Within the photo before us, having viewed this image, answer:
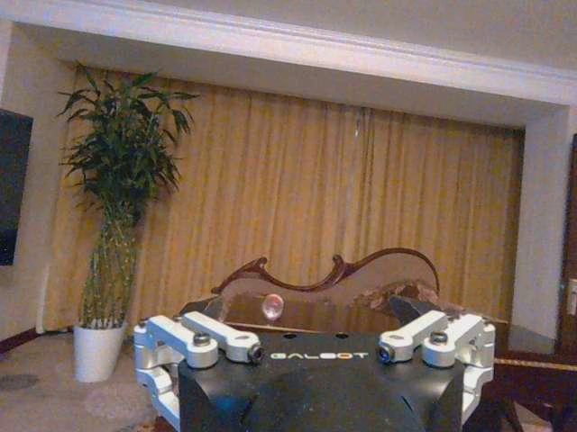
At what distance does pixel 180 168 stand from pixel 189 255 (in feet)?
2.520

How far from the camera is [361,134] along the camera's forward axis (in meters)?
3.287

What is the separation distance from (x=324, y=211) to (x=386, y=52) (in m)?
1.379

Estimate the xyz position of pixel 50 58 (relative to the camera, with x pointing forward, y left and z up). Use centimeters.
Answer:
(273.1, 185.2, 126.0)

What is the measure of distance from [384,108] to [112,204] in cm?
238.3

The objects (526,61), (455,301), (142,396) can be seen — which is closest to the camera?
(142,396)

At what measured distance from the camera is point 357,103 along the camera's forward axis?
10.285ft

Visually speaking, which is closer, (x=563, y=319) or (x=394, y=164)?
(x=563, y=319)

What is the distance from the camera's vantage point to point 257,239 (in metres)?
3.168

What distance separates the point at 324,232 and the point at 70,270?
2207 millimetres

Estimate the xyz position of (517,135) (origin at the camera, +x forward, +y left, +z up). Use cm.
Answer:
(343.9, -223.6, 83.0)

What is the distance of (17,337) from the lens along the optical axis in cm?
270.9

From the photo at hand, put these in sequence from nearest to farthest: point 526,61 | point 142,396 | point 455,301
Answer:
point 142,396, point 526,61, point 455,301

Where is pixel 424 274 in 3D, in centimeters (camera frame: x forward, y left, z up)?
(269.2, -102.6, -41.9)

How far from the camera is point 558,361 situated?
1077mm

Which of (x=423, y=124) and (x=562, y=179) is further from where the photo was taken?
(x=423, y=124)

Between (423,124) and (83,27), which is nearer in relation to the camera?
(83,27)

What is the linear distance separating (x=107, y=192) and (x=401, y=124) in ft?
8.462

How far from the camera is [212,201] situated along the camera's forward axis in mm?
3146

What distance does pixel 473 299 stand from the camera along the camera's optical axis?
130.46 inches

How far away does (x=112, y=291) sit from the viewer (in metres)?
2.503

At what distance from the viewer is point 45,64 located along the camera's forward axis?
8.752 ft

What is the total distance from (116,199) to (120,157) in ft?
0.970
